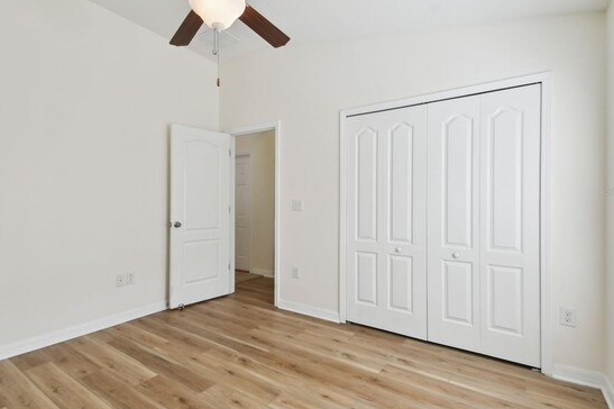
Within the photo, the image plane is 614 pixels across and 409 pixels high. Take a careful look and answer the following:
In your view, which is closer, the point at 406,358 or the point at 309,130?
the point at 406,358

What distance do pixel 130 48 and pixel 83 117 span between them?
90 cm

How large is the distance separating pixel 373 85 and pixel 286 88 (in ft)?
3.32

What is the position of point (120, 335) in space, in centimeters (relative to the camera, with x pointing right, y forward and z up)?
(-168, 288, -117)

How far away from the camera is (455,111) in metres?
2.71

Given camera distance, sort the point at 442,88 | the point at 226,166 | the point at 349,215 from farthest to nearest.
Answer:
the point at 226,166, the point at 349,215, the point at 442,88

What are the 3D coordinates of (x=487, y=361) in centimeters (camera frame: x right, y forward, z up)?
(135, 260, -117)

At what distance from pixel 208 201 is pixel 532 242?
10.3ft

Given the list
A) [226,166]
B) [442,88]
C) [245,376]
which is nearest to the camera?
[245,376]

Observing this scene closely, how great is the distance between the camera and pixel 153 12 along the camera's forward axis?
294cm

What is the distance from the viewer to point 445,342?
9.23 feet

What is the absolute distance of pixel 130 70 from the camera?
320 centimetres

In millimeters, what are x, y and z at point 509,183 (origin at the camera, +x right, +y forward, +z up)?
(1495, 2527, 160)

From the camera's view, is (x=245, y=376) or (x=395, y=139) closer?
(x=245, y=376)

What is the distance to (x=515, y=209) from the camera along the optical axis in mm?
2520

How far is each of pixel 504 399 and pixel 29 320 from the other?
11.4 feet

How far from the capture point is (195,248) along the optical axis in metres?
3.75

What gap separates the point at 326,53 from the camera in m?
3.31

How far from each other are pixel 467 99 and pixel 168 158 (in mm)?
2995

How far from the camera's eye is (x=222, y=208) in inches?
159

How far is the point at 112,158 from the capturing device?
10.1ft

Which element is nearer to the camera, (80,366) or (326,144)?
(80,366)

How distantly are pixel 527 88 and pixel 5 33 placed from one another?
3982 mm
